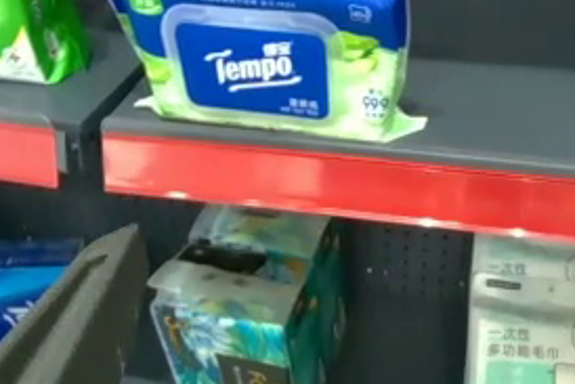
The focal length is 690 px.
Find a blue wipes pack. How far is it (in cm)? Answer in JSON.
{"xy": [269, 40], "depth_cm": 40.1}
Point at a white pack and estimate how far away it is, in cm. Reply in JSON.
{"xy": [555, 368], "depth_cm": 68.5}
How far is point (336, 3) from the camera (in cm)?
38.3
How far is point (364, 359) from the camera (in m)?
0.795
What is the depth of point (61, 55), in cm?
49.4
